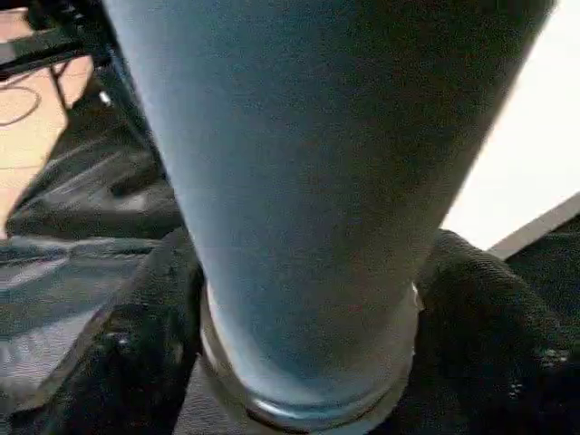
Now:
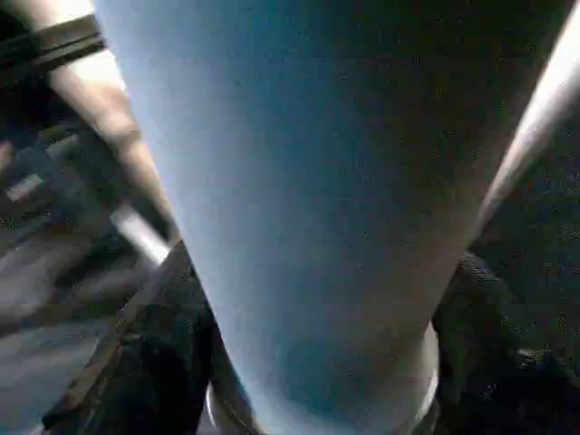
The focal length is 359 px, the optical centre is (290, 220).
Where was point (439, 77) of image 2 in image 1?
on the gripper
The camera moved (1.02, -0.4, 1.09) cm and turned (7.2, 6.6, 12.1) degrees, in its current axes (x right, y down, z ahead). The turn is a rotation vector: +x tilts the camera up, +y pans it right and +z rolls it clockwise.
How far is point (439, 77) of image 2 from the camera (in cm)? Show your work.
Same point in image 1: it moves with the camera, so can't triangulate
Depth by eye ≈ 3.6 cm
